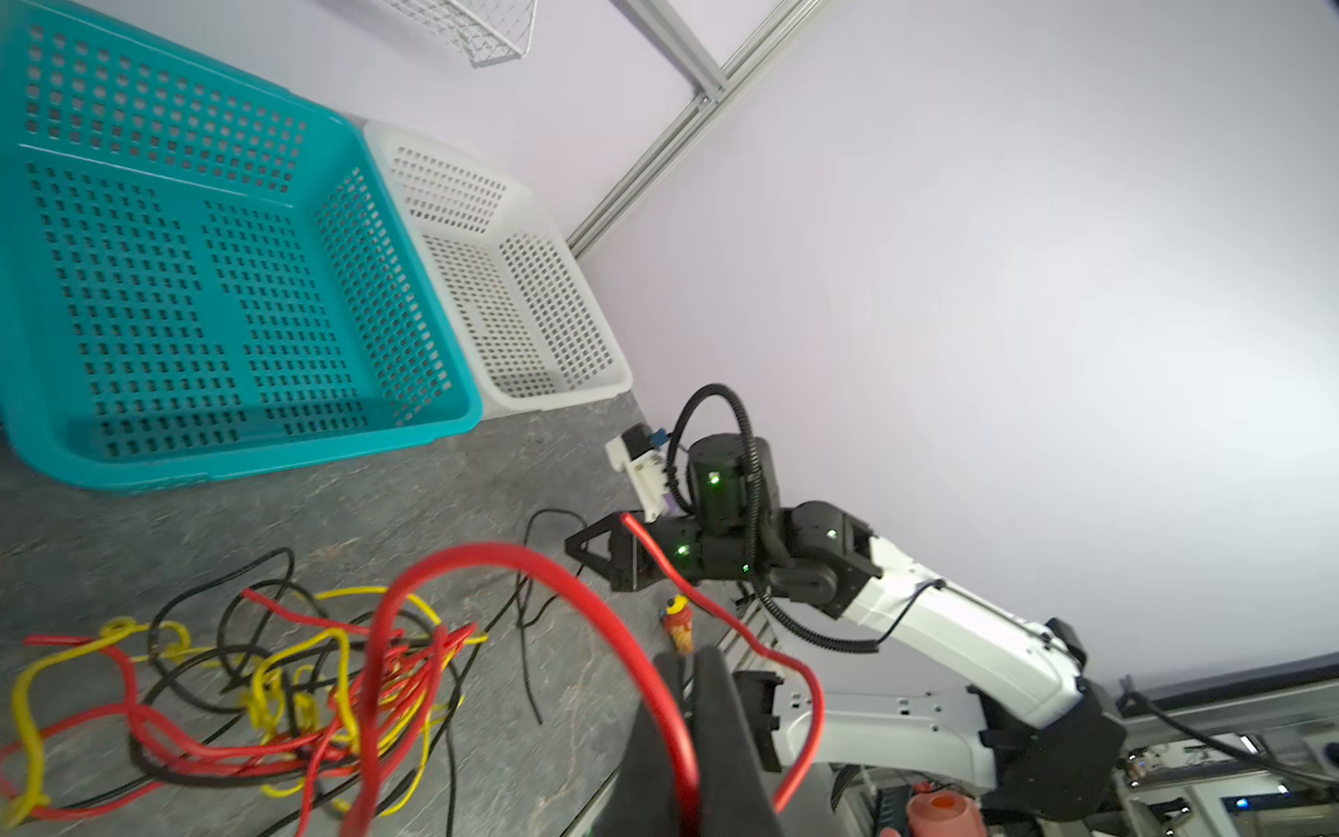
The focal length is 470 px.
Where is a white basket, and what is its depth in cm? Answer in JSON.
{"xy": [527, 321], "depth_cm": 71.3}
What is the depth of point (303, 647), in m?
0.341
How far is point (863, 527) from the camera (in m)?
0.420
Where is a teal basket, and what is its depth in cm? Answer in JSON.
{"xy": [225, 333], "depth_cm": 40.4}
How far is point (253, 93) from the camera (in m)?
0.423
